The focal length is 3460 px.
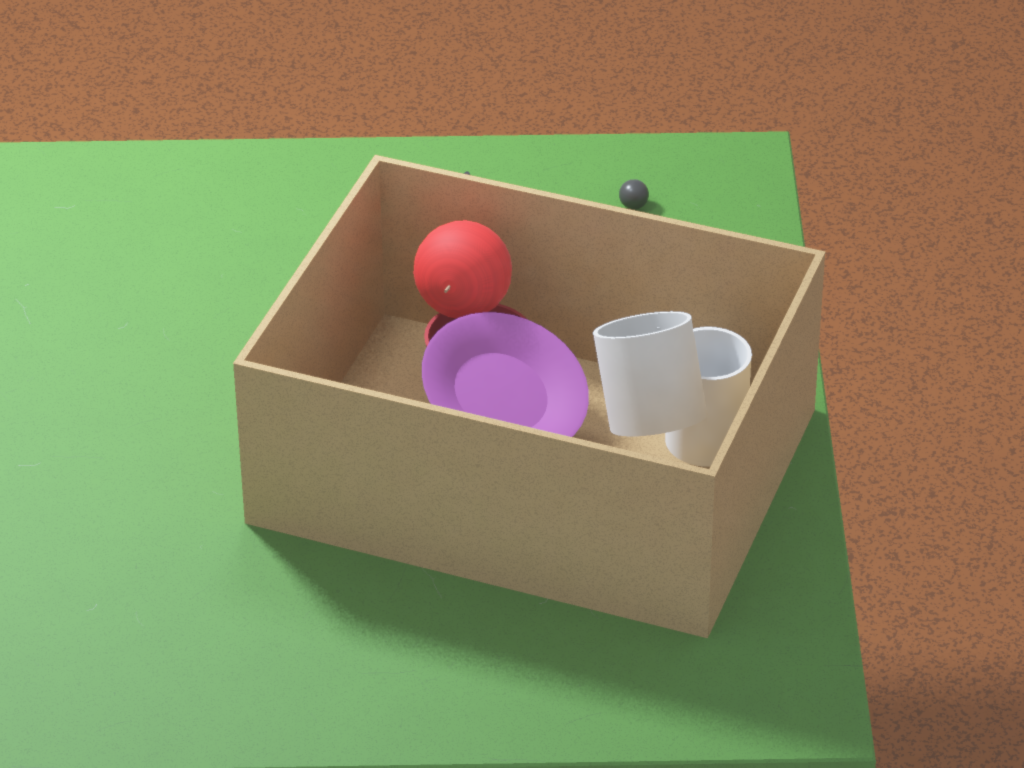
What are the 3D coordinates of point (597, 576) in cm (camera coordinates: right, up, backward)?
(6.8, -15.3, -274.7)

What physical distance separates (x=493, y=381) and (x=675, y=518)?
255 millimetres

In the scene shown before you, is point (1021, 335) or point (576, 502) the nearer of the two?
point (576, 502)

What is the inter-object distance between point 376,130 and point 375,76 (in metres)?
0.120

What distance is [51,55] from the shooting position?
14.722 feet

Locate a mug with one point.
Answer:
(650, 374)

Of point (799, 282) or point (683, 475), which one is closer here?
point (683, 475)

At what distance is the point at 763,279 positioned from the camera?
2887 mm

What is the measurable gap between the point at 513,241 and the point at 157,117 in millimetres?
1506

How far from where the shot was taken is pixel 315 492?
2.802 meters

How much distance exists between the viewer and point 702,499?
104.58 inches

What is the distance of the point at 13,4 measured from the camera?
15.027 ft

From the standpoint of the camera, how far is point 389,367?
3.004m

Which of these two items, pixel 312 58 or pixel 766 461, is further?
pixel 312 58

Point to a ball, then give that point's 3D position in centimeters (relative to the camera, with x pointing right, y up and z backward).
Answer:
[633,194], at (11.1, 17.3, -316.5)

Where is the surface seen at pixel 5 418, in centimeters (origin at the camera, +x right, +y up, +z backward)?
(-43.3, -2.9, -295.8)

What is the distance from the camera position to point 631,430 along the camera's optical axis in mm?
2762

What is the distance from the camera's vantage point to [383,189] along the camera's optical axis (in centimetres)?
297.4

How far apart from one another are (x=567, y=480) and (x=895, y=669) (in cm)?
100.2
